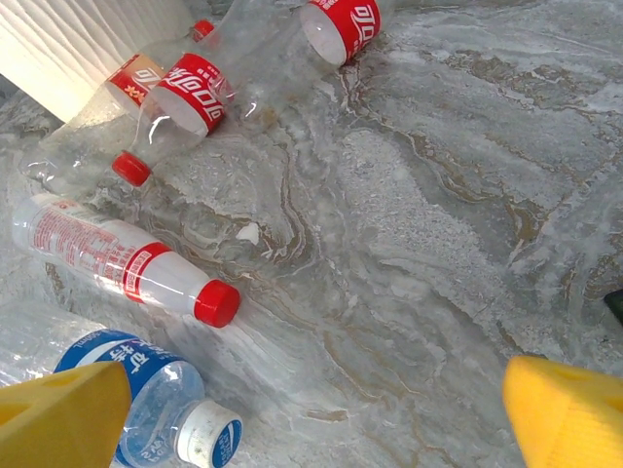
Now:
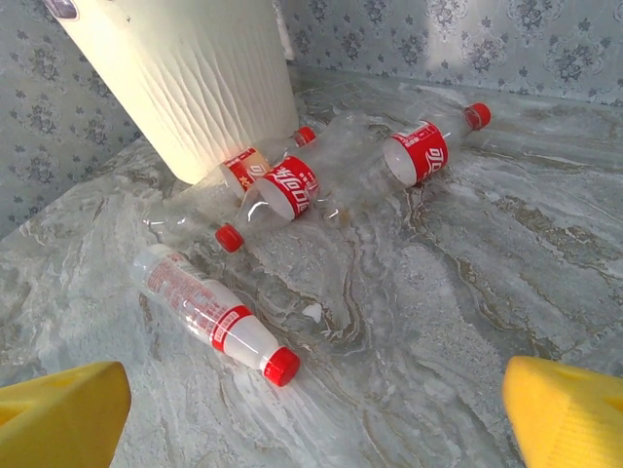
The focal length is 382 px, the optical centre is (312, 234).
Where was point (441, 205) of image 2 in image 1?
[382, 78]
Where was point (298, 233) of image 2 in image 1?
[219, 149]
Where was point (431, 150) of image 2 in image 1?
[357, 9]
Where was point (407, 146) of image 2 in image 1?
[326, 8]
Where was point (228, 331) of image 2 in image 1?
[140, 276]
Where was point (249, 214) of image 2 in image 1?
[150, 136]
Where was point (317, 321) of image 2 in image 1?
[255, 242]
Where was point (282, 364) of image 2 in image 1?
[215, 299]
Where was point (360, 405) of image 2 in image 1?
[319, 327]
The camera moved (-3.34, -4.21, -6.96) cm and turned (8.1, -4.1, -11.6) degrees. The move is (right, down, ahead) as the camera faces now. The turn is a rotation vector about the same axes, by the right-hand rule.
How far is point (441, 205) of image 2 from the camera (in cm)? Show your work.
Match in image 1: (382, 78)
Lens distortion: small
Corrected for the turn = (382, 78) rotated by (-8.1, 4.1, 11.6) degrees = (431, 155)
Shift in y = 155 - 205 = -50 px
Pixels from centre = 155 - 234 = -79 px
Depth = (focal length * move down - pixels from centre * move ahead) / shift = (382 * (-4.21) - (-79) * (-6.96)) / (-50) = (-1608.22 - 549.84) / (-50) = -2158.06 / (-50) = 43.2 cm
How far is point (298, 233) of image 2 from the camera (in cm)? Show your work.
Match in image 1: (219, 149)
Lens distortion: small
Corrected for the turn = (219, 149) rotated by (-8.1, 4.1, 11.6) degrees = (262, 191)
Shift in y = 191 - 233 = -42 px
Pixels from centre = 191 - 234 = -43 px
Depth = (focal length * move down - pixels from centre * move ahead) / shift = (382 * (-4.21) - (-43) * (-6.96)) / (-42) = (-1608.22 - 299.28) / (-42) = -1907.5 / (-42) = 45.4 cm
